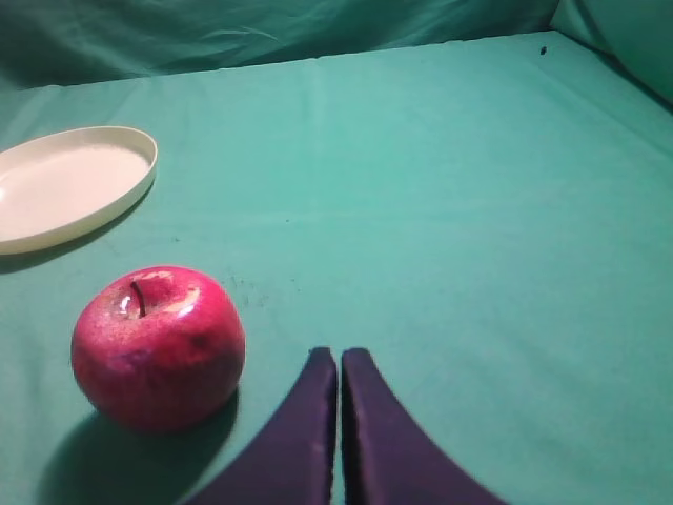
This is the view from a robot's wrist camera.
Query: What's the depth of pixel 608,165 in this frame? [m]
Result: 0.407 m
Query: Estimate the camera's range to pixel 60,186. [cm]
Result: 47.4 cm
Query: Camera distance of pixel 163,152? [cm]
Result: 51.2 cm
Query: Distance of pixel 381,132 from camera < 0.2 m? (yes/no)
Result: No
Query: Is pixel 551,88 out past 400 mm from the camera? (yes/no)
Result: Yes
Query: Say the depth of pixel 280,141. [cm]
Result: 50.0 cm
